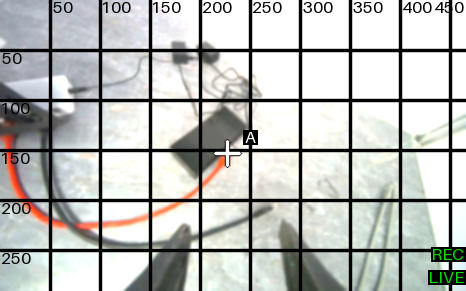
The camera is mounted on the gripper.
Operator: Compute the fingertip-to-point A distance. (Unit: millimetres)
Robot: 225
